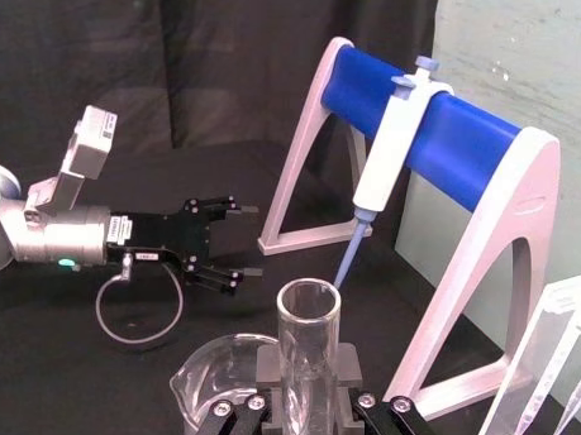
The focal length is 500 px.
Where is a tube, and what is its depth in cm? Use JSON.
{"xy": [308, 300], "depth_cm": 14.0}
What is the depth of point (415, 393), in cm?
42.1
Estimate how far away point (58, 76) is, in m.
0.775
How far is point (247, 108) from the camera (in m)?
0.932
